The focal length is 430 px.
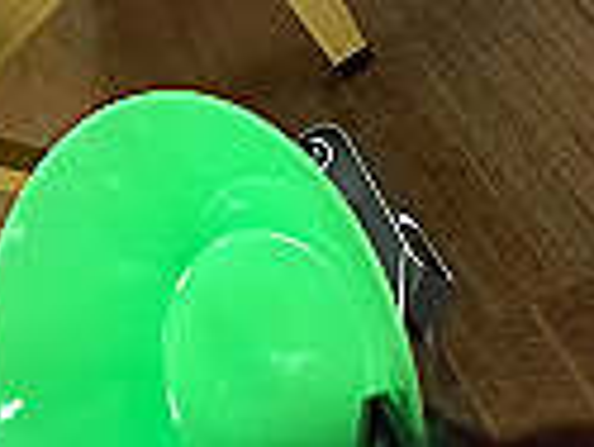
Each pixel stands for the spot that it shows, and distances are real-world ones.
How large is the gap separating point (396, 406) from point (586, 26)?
892 millimetres

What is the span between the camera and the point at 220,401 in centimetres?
18.9

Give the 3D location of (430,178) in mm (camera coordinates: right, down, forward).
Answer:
(267, -91, 845)

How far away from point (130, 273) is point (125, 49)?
1278mm

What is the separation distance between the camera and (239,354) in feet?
0.616

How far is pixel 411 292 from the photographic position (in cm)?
58.5

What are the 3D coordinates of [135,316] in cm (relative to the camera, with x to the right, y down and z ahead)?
(-7.4, 4.3, 20.5)

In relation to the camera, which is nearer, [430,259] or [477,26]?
[430,259]

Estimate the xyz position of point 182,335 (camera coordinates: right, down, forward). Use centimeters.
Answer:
(-5.3, 5.2, 20.5)

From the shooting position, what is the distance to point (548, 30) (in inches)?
30.12

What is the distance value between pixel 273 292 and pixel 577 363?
0.763 meters

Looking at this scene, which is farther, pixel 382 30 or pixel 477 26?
pixel 382 30

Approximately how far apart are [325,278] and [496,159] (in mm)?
731

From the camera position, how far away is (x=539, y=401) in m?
0.744

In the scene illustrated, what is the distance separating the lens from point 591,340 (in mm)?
709

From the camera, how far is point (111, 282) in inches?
7.88

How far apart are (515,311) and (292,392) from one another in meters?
0.724

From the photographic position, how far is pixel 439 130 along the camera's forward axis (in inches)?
33.13

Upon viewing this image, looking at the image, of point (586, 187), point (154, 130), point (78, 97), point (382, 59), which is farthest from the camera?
point (78, 97)

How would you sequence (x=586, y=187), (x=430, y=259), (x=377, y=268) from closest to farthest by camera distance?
(x=377, y=268) < (x=430, y=259) < (x=586, y=187)

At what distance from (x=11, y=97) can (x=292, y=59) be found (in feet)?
3.566

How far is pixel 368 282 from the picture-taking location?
0.141m

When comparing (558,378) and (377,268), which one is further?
(558,378)
